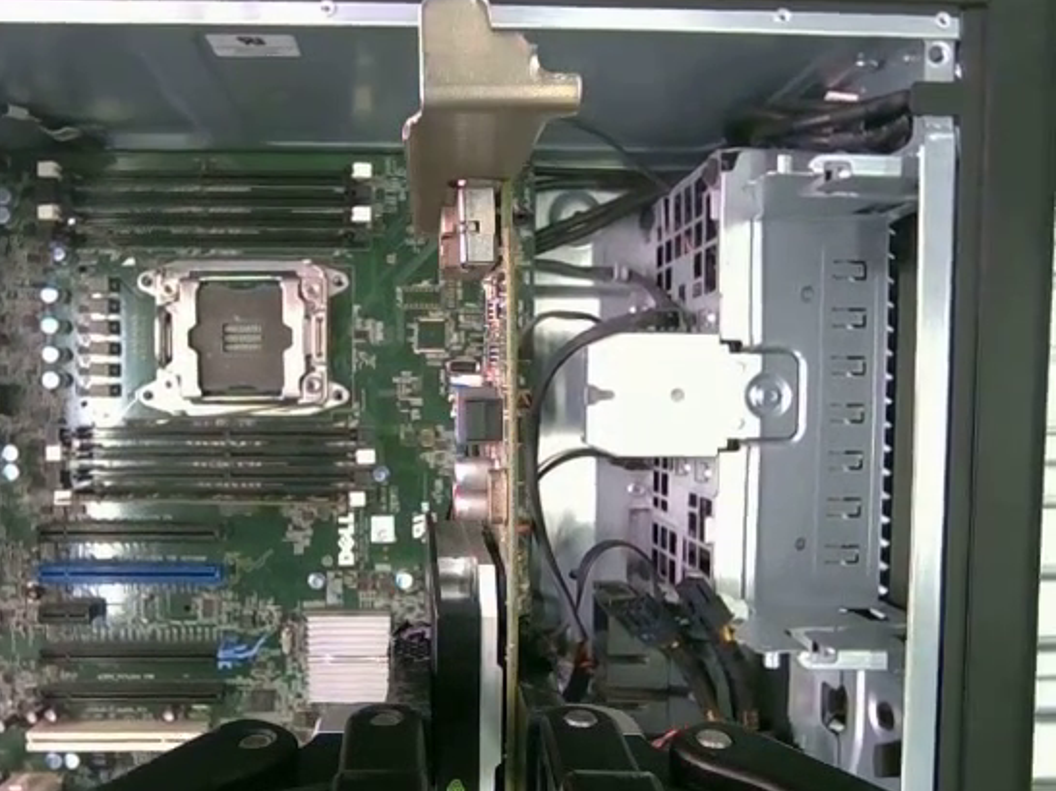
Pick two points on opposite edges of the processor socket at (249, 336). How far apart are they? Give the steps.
Actual size ≈ 8.4 cm
Edges: (154, 338), (326, 335)
Size in pixels = √((326 - 154)² + (338 - 335)²) = 172 px
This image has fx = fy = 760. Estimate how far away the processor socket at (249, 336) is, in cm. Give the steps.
Distance = focal length × actual size / size in pixels = 760 × 8.4 / 172 = 37.1 cm
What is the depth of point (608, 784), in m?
0.087
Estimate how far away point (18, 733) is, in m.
0.382
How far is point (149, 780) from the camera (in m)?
0.089
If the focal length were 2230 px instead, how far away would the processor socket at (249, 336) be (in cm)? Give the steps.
Distance = focal length × actual size / size in pixels = 2230 × 8.4 / 172 = 108.9 cm
